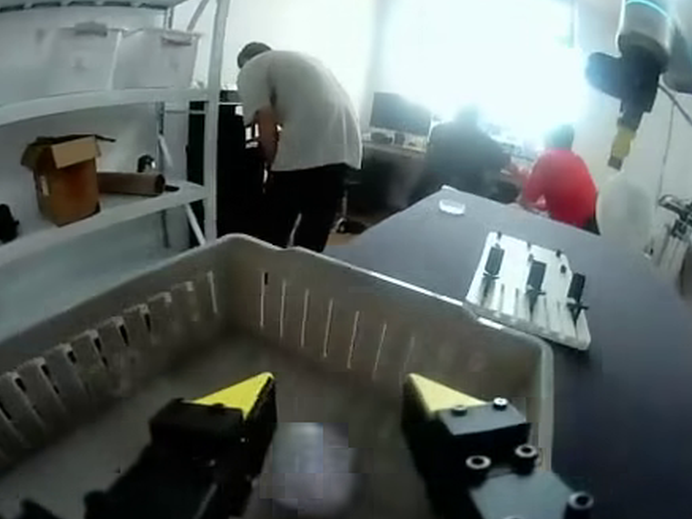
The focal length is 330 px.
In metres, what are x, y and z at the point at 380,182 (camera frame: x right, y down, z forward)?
(0.294, -0.645, 2.746)

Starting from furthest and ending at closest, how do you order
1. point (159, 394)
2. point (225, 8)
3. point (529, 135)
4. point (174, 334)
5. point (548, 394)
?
point (529, 135) → point (225, 8) → point (174, 334) → point (159, 394) → point (548, 394)

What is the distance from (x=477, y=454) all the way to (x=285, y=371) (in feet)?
0.620

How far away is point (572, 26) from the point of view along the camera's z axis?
6.171ft

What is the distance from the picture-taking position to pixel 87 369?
153 mm

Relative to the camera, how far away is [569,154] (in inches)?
63.47

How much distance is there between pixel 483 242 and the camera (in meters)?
0.542

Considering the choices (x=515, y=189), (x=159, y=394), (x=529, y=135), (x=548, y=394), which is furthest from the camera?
(x=529, y=135)

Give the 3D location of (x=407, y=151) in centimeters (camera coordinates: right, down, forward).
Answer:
(46.1, -80.3, 235.7)

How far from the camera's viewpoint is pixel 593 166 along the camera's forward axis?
2265 millimetres

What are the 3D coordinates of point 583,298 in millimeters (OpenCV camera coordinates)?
(337, 57, 384)

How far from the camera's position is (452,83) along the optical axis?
8.902 feet

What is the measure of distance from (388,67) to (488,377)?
134.77 inches

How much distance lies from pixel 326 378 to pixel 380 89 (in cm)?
338.2

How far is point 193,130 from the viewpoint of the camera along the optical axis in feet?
5.001

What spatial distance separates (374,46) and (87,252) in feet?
9.939

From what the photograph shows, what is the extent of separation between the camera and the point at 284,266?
23.8cm

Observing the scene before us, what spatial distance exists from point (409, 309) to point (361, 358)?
53 mm

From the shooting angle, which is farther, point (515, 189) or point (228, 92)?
point (515, 189)

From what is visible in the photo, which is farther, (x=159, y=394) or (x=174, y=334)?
(x=174, y=334)

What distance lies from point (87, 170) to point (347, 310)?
3.445 ft

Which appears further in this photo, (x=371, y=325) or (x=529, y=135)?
(x=529, y=135)

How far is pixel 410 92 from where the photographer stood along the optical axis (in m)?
2.945
